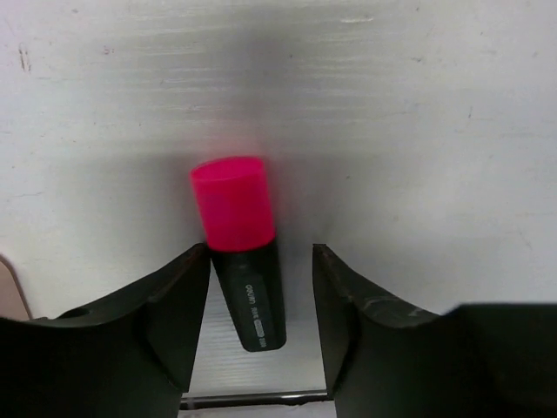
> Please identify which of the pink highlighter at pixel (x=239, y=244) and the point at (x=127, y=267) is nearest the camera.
The pink highlighter at pixel (x=239, y=244)
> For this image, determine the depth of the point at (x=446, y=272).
Roughly 165 mm
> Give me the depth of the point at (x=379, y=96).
Roughly 117 mm
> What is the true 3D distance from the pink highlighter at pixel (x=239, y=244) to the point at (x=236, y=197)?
Roughly 20 mm
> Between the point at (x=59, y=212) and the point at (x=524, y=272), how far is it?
Roughly 215 mm
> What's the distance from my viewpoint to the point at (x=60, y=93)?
Roughly 112 mm
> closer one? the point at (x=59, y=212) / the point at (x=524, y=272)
The point at (x=59, y=212)
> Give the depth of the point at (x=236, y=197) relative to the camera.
Roughly 123 mm
